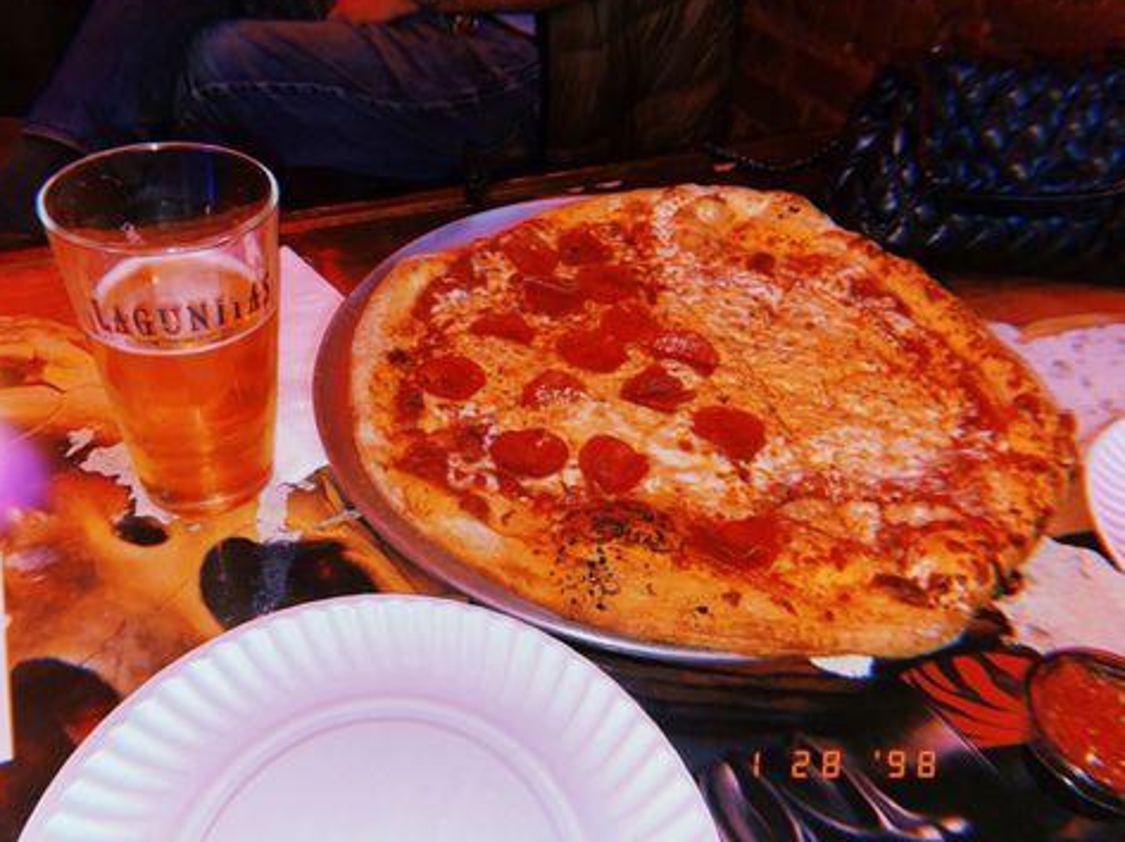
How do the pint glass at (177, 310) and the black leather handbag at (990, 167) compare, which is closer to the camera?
pint glass
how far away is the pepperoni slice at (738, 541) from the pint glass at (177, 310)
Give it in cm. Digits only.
26.0
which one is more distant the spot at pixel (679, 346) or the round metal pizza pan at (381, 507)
spot at pixel (679, 346)
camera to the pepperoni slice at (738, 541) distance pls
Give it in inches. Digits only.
21.5
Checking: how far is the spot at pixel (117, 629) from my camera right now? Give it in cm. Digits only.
50.1
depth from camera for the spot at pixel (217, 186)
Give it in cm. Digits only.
56.7
